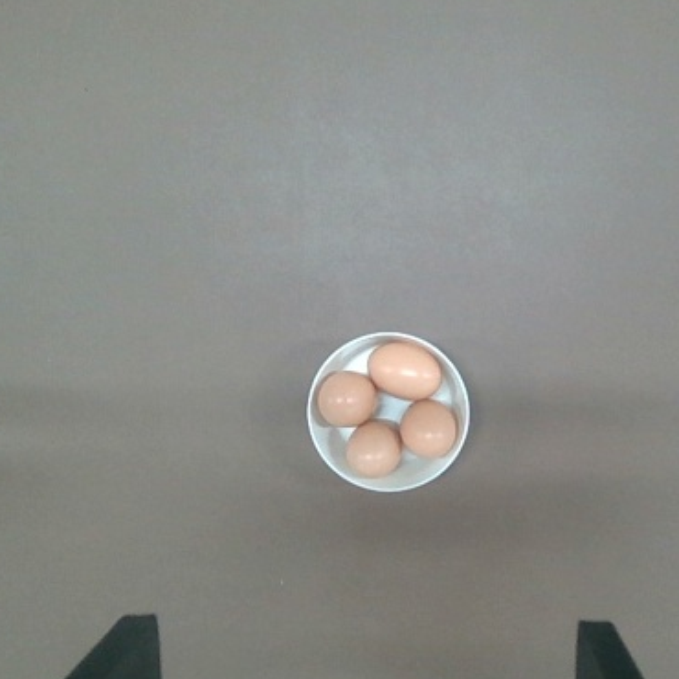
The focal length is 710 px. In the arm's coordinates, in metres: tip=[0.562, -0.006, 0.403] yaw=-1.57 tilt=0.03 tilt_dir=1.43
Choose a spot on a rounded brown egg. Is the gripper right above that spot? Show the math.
Rounded brown egg: pixel (430, 422)
Where the gripper would land: (415, 402)
Offset right in the image ≈ 0.011 m
Offset up in the image ≈ -0.013 m
Image right, in the arm's axes = (cos(yaw), sin(yaw)) = (cos(-1.57), sin(-1.57)) = (0.001, -1.000)
Image up, in the arm's axes = (-sin(yaw), cos(yaw)) = (1.000, 0.001)
Move = offset right × image right + offset up × image up = 0.011 × (0.001, -1.000) + (-0.013) × (1.000, 0.001) = (-0.013, -0.011) m
Target = tip + move = (0.562, -0.006) + (-0.013, -0.011) = (0.549, -0.017) m
Distance to move = √((-0.013)² + (-0.011)²) = 0.017 m
Lined up (within 0.02 m)? 0.017 < 0.02, so yes
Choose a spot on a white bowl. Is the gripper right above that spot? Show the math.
White bowl: pixel (413, 472)
Where the gripper would land: (415, 402)
Offset right in the image ≈ -0.002 m
Offset up in the image ≈ -0.052 m
Image right, in the arm's axes = (cos(yaw), sin(yaw)) = (cos(-1.57), sin(-1.57)) = (0.001, -1.000)
Image up, in the arm's axes = (-sin(yaw), cos(yaw)) = (1.000, 0.001)
Move = offset right × image right + offset up × image up = -0.002 × (0.001, -1.000) + (-0.052) × (1.000, 0.001) = (-0.052, 0.002) m
Target = tip + move = (0.562, -0.006) + (-0.052, 0.002) = (0.510, -0.004) m
Distance to move = √((-0.052)² + 0.002²) = 0.052 m
Lined up (within 0.02 m)? 0.052 ≥ 0.02, so no
